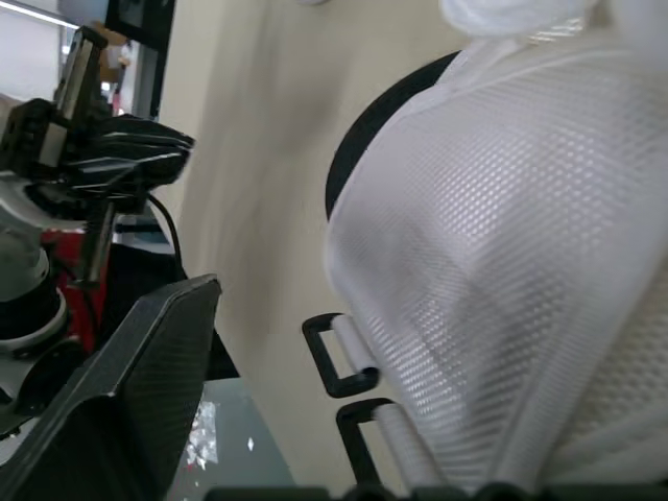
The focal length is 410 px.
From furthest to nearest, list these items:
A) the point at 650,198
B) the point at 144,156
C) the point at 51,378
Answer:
the point at 51,378 > the point at 144,156 > the point at 650,198

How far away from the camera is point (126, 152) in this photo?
0.170 metres

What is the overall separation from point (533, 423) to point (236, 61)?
0.355 m

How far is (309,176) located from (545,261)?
181 millimetres

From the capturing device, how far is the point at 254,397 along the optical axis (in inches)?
11.19

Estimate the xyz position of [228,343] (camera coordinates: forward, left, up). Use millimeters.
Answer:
(327, 84, -71)

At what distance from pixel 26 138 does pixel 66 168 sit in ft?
0.064

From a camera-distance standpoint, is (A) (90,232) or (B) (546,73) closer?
(B) (546,73)

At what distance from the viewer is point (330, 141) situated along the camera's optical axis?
8.73 inches

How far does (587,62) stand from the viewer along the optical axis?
7.4cm

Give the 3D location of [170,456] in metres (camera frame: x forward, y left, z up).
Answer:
(0.073, 0.029, -0.036)

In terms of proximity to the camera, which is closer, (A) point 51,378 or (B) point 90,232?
(B) point 90,232

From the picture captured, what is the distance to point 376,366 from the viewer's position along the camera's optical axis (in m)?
0.099

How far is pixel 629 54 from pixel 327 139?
16.7cm

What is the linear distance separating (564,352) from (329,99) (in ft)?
0.629

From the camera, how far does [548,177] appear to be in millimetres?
71

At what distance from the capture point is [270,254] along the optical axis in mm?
272

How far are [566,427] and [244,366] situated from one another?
0.257 m

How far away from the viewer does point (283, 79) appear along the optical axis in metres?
0.271

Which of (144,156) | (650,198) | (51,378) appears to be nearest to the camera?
(650,198)

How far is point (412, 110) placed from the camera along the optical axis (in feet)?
0.372

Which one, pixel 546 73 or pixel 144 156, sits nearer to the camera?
pixel 546 73

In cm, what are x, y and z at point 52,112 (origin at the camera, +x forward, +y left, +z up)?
(18.7, 12.9, 6.6)
